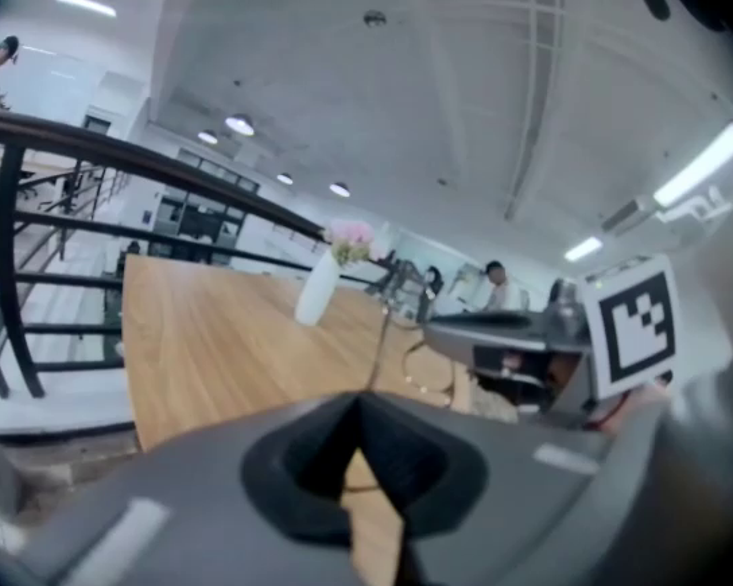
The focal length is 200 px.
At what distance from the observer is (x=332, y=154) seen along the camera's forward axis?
14.868 feet

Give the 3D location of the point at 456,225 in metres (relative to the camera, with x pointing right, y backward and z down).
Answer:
(2.195, -4.628, -1.635)

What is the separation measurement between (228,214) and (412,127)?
5540 millimetres

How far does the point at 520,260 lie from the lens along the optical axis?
13.883ft

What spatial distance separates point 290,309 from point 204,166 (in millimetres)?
6330

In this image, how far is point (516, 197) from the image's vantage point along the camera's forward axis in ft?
10.781

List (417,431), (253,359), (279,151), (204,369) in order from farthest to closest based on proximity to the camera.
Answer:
(279,151), (253,359), (204,369), (417,431)

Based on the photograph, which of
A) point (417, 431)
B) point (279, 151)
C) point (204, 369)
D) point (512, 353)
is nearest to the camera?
point (417, 431)

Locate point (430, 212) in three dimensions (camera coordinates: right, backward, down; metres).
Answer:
(1.607, -4.768, -2.009)

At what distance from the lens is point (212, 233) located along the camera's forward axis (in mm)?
4945

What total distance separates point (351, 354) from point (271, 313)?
0.222 meters

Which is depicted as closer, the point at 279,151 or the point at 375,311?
the point at 375,311

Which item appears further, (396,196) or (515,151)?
(396,196)

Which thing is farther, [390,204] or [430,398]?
[390,204]

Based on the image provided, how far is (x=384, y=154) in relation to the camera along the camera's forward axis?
399.6 centimetres

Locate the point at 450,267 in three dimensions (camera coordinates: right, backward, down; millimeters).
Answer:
(2182, -5058, -659)

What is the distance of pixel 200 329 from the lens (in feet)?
0.932

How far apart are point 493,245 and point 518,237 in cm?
62.1

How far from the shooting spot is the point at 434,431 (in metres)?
0.060

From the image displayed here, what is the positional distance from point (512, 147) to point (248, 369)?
4.121 meters

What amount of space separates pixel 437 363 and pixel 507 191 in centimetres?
465.0

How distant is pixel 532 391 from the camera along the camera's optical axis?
0.126m

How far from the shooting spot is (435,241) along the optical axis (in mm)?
4917
